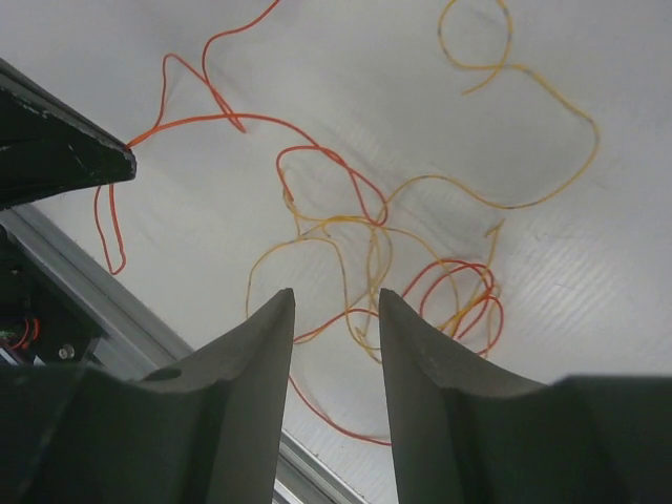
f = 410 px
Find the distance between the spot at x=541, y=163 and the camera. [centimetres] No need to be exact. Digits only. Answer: 24
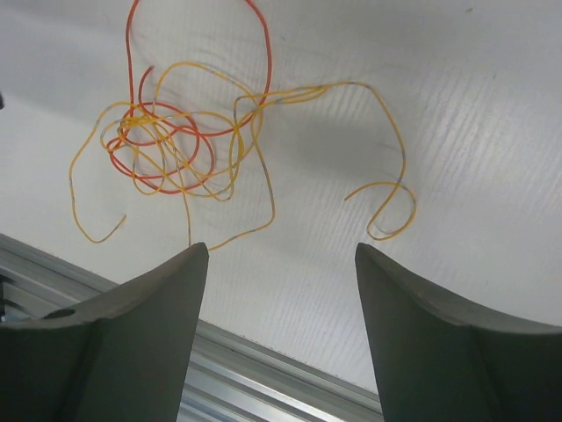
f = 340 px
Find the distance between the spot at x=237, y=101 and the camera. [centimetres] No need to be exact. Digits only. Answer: 23
